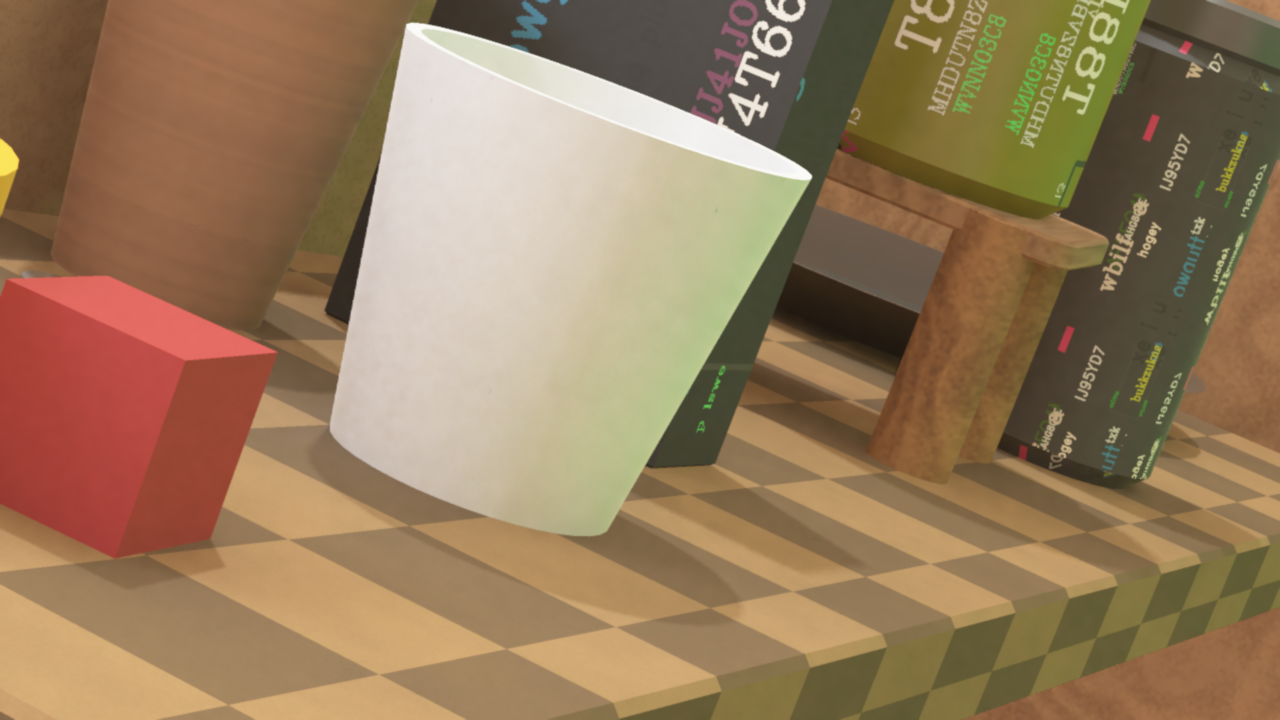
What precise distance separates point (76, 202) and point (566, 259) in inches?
5.78

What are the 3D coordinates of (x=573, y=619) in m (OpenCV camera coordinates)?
(-0.012, 0.046, 0.572)

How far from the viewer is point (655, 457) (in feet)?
2.396

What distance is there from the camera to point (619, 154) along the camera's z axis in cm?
60.1

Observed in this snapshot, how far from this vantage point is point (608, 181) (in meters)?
0.603

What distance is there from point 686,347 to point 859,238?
0.613 meters

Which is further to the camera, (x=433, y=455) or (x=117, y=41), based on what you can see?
(x=117, y=41)

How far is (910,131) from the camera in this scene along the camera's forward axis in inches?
33.39

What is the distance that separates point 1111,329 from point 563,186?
0.370m

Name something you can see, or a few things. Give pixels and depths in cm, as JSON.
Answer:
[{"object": "jar", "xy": [1163, 236], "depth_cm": 93.5}]

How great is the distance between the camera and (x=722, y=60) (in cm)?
72.4

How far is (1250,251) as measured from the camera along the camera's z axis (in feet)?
4.065

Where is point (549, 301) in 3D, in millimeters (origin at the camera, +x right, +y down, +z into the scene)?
(-17, -11, 611)

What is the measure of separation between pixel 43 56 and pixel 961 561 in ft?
0.806

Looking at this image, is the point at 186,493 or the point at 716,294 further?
the point at 716,294

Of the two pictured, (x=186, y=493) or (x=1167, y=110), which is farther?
(x=1167, y=110)

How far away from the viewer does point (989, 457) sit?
0.921 meters

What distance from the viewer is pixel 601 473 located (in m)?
0.632
